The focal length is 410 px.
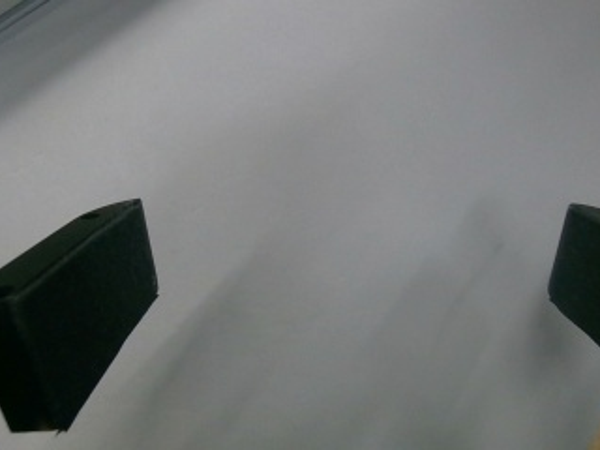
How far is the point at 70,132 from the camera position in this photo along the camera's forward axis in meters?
0.152

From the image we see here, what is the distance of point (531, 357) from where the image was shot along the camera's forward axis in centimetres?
10.5

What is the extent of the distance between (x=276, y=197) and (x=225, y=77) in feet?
0.185

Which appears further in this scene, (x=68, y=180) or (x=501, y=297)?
(x=68, y=180)

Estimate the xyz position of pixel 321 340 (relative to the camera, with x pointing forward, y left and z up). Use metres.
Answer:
(0.112, -0.006, -0.032)

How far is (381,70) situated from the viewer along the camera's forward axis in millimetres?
150

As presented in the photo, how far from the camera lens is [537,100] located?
5.45 inches

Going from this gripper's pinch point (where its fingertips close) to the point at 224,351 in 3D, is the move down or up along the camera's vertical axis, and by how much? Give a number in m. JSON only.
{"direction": "down", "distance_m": 0.029}

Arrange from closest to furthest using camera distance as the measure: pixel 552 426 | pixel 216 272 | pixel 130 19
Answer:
1. pixel 552 426
2. pixel 216 272
3. pixel 130 19

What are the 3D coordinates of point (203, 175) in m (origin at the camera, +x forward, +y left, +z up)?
(0.139, 0.032, 0.017)

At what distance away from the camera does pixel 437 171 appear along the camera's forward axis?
131 millimetres

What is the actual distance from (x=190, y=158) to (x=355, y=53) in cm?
7.4

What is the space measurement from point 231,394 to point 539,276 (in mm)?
92

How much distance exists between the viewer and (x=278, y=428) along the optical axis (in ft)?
0.341

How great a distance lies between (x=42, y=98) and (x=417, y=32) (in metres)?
0.147

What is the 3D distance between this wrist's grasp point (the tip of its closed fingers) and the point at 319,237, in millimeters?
18

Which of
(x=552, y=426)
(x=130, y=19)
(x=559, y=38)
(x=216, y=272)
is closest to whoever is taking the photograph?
(x=552, y=426)

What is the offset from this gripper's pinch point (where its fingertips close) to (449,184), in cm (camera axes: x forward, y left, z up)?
(1.7, -3.1, 1.9)

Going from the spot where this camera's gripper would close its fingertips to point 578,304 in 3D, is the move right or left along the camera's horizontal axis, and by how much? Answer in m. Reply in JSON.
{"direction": "right", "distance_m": 0.041}

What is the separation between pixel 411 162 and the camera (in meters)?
0.133

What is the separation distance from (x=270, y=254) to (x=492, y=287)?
6.6cm

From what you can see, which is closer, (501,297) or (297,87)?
(501,297)

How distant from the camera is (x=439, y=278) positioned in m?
0.116

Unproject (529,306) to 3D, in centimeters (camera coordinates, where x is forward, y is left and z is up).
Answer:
(11.0, -6.5, -2.3)

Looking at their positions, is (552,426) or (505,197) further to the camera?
(505,197)

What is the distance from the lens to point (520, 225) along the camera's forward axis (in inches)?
4.73

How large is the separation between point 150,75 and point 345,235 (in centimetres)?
10.0
